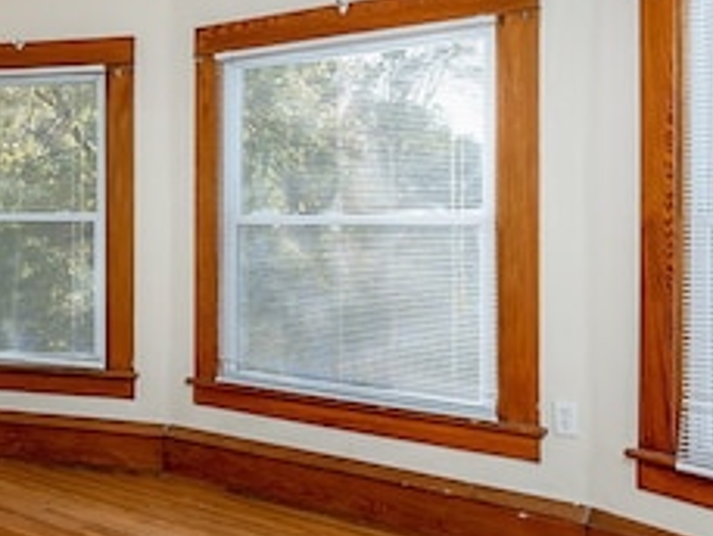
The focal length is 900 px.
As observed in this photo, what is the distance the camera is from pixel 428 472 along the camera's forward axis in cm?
381

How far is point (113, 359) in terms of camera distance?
14.3 ft

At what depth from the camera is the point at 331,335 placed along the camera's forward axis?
404cm

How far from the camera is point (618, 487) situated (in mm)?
3492

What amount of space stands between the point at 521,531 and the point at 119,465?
6.06ft

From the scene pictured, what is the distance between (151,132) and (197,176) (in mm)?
343

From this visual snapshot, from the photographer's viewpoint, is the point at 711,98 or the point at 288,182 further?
the point at 288,182

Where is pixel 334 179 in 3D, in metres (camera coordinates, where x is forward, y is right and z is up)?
(3.99, -0.12, 0.39)

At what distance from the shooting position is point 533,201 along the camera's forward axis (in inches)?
142

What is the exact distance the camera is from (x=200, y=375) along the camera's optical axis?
14.1ft

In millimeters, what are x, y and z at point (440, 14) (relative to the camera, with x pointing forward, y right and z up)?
(3708, 292, 1000)

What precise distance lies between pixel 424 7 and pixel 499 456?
1.75 meters

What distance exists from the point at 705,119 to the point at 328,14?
149 cm

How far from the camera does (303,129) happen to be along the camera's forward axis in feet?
13.3

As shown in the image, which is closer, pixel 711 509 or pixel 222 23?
pixel 711 509

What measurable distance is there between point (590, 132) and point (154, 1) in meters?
2.10

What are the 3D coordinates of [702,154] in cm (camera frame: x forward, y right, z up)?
(324, 102, 37)

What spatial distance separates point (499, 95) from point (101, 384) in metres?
2.27

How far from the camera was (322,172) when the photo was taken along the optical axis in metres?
4.02

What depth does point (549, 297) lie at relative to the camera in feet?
11.9

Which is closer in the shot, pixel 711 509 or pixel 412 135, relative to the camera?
pixel 711 509
